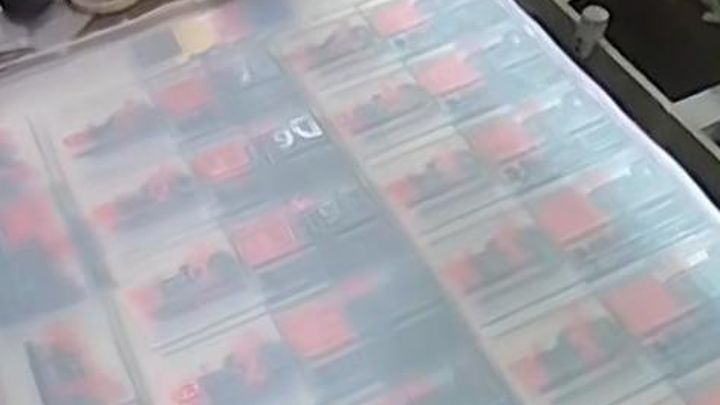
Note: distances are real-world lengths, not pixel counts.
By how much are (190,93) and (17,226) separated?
0.22m

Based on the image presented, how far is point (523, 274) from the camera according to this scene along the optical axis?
30.20 inches

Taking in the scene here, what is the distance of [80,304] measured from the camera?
736mm

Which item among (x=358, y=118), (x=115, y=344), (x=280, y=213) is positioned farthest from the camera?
(x=358, y=118)

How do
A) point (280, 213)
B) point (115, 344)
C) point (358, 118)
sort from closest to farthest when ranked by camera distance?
1. point (115, 344)
2. point (280, 213)
3. point (358, 118)

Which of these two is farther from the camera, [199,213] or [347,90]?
[347,90]

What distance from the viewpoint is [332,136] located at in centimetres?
86.3

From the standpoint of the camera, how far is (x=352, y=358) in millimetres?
719

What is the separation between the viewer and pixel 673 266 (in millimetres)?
777

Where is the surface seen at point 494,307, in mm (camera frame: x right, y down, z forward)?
(108, 86, 751)

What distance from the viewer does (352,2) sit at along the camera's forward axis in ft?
3.26

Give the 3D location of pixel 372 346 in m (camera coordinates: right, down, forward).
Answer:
(0.009, 0.114, 0.725)

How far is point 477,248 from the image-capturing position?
78.5 centimetres

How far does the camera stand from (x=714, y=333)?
734 mm

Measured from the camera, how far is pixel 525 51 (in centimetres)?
93.9

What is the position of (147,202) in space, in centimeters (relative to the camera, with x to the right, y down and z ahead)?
(-19.2, 0.0, 80.0)

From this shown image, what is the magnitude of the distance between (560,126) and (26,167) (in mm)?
509

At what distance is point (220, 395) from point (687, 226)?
41.9cm

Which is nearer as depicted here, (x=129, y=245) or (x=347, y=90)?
(x=129, y=245)

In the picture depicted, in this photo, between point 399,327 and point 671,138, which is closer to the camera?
point 399,327

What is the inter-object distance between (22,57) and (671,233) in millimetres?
670

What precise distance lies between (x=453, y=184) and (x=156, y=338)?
29.8cm

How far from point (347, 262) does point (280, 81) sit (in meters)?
0.23
